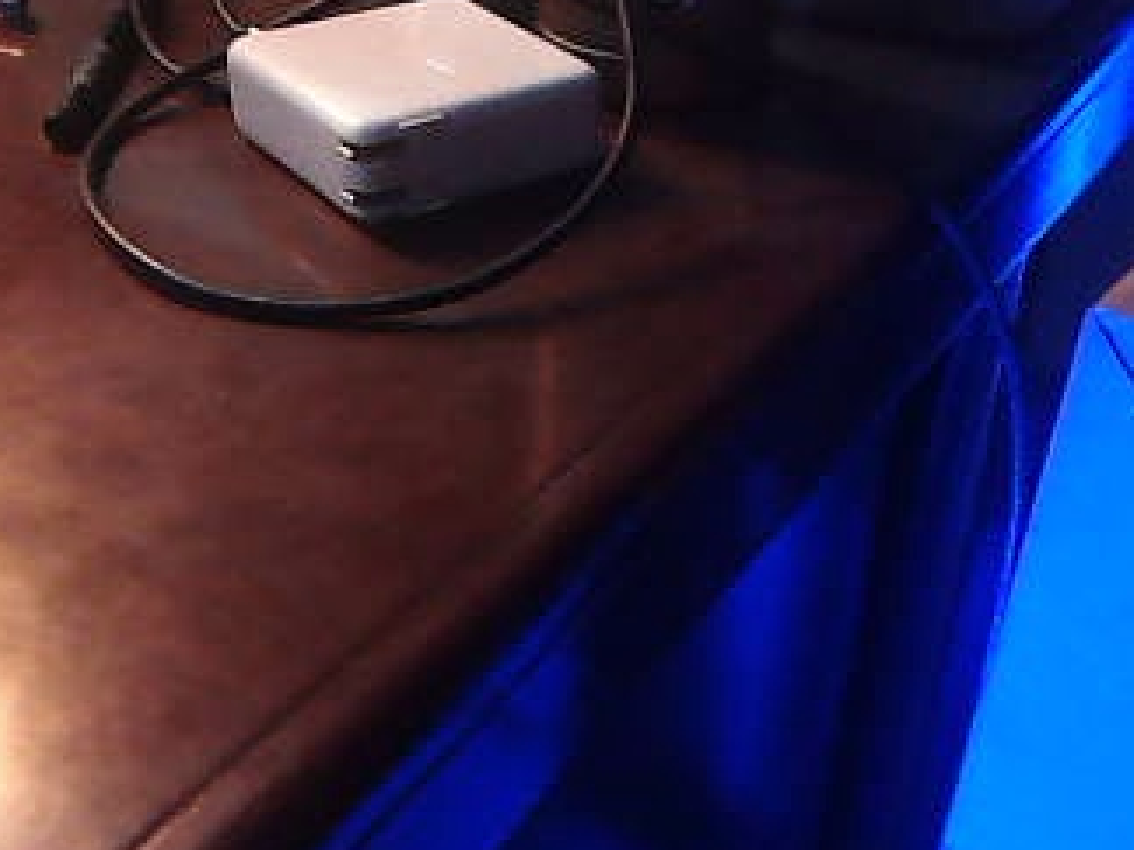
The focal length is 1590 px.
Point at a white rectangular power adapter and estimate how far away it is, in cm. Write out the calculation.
Pixel: (418, 106)
Edge pixels: (252, 139), (592, 73)
Span in pixels = sqrt((592 - 252)**2 + (139 - 73)**2) = 346 px
Physical span ~ 9.6 cm
Distance from the camera = focal length * physical span / span in pixels = 1590 * 9.6 / 346 = 44.1 cm
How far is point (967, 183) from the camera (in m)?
0.46
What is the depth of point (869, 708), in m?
0.91
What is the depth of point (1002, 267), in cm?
50.4
